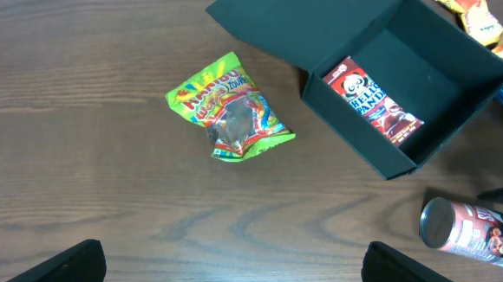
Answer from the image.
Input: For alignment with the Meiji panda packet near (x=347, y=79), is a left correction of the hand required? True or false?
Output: false
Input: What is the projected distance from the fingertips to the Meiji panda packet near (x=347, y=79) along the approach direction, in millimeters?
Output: ~335 millimeters
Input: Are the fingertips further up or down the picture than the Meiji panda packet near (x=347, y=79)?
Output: down
